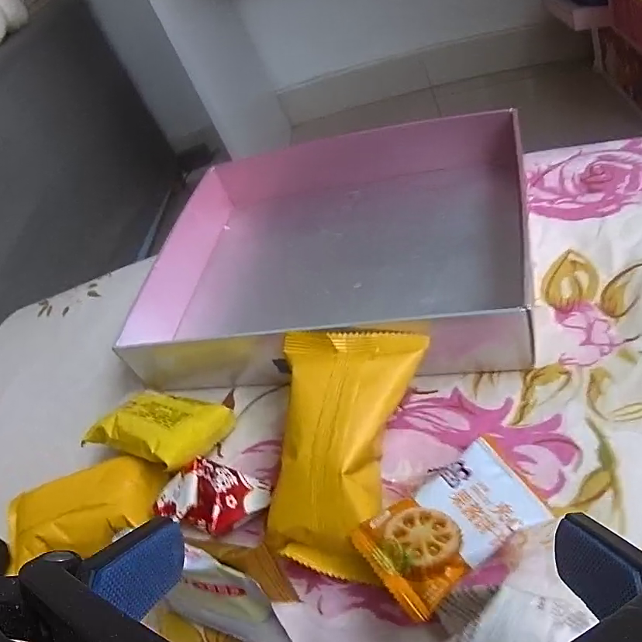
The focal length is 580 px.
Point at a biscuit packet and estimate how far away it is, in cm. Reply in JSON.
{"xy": [434, 536], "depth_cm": 22.1}
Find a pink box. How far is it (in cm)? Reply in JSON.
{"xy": [400, 228], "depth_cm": 38.9}
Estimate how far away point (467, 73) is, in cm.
113.6
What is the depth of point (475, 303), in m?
0.33
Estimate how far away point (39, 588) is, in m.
0.07
